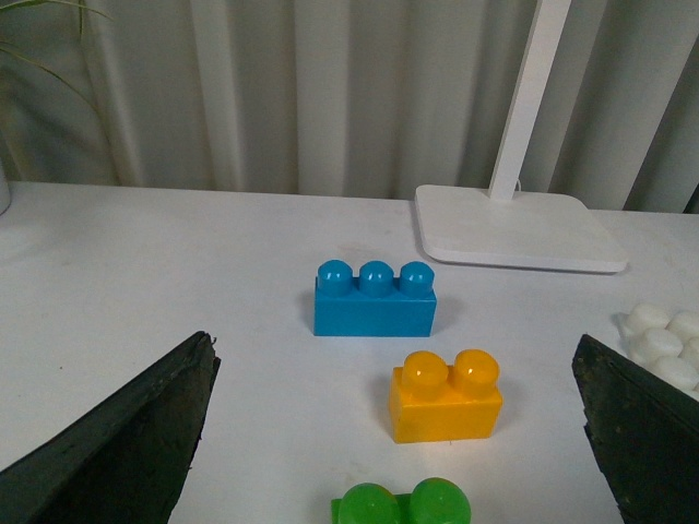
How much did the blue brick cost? I can't tell the blue brick's price from the photo.
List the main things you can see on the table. Toy bricks, a white stand, a lumpy white object
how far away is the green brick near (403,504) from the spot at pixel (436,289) Approximately 24.0 cm
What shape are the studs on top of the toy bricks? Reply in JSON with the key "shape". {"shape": "rounded"}
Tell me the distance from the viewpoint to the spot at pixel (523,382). Approximately 32.4 cm
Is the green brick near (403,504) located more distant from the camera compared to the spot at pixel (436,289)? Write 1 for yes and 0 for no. 0
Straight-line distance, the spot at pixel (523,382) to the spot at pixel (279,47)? Approximately 49.6 cm
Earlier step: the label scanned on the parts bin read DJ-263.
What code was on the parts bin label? The parts bin label read DJ-263.
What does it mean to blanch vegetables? Boil briefly, then cool in ice water
